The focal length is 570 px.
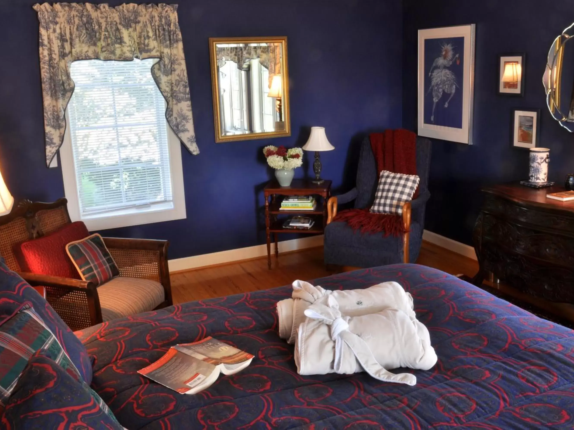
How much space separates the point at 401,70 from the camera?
5.40 m

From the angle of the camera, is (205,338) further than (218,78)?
No

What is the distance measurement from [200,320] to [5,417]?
1088 mm

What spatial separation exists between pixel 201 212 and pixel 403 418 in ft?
11.3

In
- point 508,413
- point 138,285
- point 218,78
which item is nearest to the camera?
point 508,413

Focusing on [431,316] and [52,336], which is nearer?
[52,336]

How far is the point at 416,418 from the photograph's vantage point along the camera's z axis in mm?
1681

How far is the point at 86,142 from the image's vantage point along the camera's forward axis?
4439 mm

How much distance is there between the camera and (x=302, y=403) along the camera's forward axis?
70.3 inches

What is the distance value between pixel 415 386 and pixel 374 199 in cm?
312

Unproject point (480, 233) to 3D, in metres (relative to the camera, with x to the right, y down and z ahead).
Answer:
(1.37, 0.13, 4.05)

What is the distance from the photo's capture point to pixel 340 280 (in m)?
2.72

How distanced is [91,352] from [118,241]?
1.56 meters

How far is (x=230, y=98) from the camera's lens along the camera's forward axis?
476 centimetres

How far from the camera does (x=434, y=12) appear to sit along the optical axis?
4.93m

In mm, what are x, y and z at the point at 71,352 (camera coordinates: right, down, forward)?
(-701, 449, 1875)

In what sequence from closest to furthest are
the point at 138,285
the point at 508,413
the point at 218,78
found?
the point at 508,413
the point at 138,285
the point at 218,78

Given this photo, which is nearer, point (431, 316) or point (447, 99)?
point (431, 316)

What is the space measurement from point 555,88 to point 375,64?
1807mm

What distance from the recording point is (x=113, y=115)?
4483 mm

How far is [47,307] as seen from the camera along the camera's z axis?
2.01 meters

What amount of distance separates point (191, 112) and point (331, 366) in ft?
10.2

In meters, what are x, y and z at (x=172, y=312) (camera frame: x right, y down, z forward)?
(-0.50, 0.42, 2.49)
